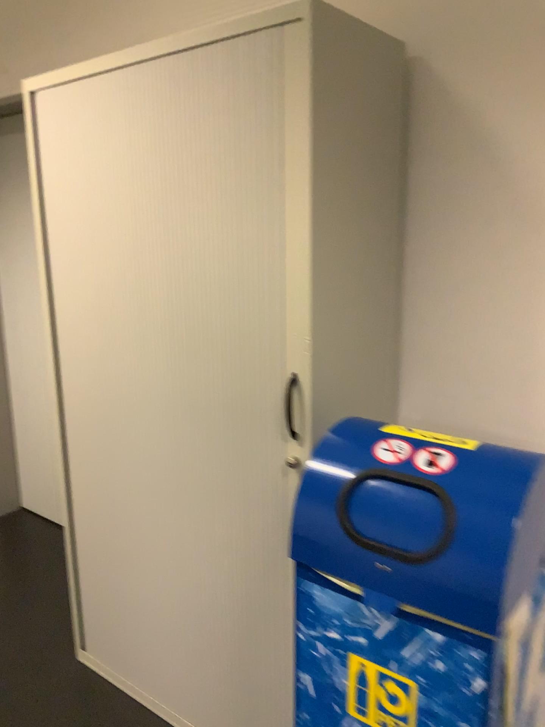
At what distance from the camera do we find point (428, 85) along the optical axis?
1.46 meters

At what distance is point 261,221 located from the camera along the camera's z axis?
51.0 inches

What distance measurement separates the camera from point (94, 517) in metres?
1.90

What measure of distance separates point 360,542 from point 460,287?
0.75 meters

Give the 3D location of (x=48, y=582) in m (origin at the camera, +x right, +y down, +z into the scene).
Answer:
(-0.94, 0.95, 2.55)

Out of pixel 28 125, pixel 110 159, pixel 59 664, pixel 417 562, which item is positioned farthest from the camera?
pixel 59 664

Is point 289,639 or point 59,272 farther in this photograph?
point 59,272

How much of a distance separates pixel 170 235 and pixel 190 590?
3.14 feet

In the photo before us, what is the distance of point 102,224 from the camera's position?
5.32 feet

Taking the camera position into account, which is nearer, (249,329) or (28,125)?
(249,329)

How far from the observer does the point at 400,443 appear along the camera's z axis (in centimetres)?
108

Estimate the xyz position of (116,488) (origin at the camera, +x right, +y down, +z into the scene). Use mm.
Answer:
(-461, 395, 1797)

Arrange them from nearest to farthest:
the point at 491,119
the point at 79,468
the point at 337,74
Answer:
the point at 337,74 < the point at 491,119 < the point at 79,468

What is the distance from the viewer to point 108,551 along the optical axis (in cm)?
189

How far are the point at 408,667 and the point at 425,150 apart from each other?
1137 mm

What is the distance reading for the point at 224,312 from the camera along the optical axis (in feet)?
4.61

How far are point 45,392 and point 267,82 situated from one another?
2054 millimetres

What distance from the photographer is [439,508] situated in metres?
0.96

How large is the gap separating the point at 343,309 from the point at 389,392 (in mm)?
370

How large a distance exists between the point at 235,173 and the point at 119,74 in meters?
0.44

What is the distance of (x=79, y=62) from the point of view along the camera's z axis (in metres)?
1.61

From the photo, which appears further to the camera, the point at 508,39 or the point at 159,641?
the point at 159,641

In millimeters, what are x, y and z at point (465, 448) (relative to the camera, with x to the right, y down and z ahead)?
(330, 158, 1026)
